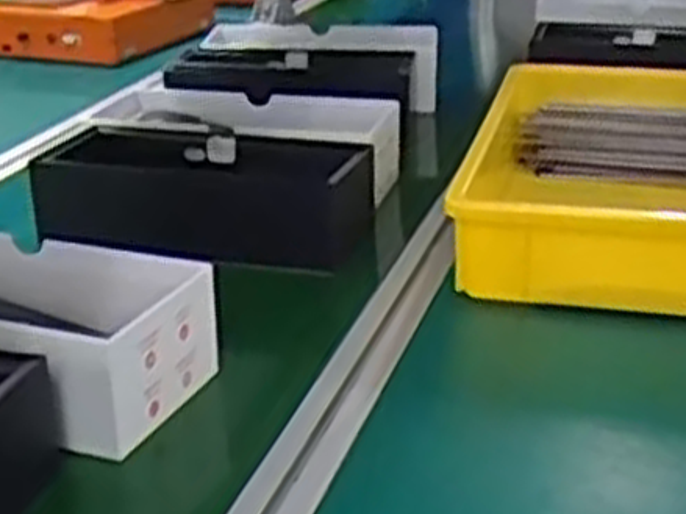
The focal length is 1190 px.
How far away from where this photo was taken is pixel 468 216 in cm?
79.2

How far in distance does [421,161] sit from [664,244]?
0.614m

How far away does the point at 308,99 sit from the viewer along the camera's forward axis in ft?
3.590

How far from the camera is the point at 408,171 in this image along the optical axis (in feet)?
4.457

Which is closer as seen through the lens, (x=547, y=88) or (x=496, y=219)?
(x=496, y=219)

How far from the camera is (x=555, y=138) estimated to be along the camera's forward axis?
1.083m

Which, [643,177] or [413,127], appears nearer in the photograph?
[643,177]

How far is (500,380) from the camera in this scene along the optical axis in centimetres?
72.5

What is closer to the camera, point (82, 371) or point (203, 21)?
point (82, 371)

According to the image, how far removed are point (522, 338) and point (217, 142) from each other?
34.2cm

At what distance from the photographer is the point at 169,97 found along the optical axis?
1147 mm

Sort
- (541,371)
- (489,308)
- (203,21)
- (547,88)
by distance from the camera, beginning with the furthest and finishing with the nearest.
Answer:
1. (203,21)
2. (547,88)
3. (489,308)
4. (541,371)

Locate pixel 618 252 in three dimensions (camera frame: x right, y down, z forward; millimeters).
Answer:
(180, -3, 777)

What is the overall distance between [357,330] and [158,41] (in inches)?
33.73

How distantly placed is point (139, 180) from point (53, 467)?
294mm

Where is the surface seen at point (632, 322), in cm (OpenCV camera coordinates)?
(19.5, 4.4, 79.8)

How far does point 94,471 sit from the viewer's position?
64.4cm

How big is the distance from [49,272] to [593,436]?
353 mm

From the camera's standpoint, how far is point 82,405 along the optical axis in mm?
638

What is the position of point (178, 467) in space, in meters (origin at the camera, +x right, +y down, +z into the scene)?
(-0.098, 0.126, 0.700)

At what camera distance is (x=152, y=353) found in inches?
26.30

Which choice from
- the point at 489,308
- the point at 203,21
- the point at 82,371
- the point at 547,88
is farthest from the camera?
the point at 203,21

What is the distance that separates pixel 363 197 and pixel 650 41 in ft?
1.832
